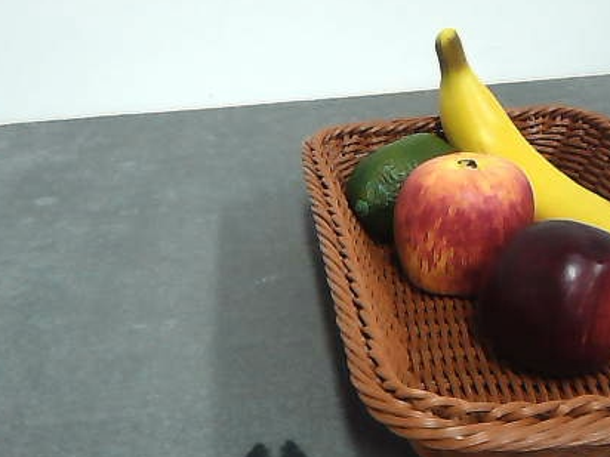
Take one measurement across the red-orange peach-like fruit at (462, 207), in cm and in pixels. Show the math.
Actual size ≈ 7.4 cm
Edge pixels: (408, 278), (501, 158)
Size in pixels = √((501 - 408)² + (278 - 158)²) = 152 px
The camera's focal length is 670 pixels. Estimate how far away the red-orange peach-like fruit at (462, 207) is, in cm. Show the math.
Distance from the camera = focal length × actual size / size in pixels = 670 × 7.4 / 152 = 32.6 cm
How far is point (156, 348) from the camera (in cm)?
35.2
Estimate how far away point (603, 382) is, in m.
0.293
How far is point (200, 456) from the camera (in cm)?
28.5
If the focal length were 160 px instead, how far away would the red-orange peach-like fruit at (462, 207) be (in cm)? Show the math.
Distance from the camera = focal length × actual size / size in pixels = 160 × 7.4 / 152 = 7.8 cm
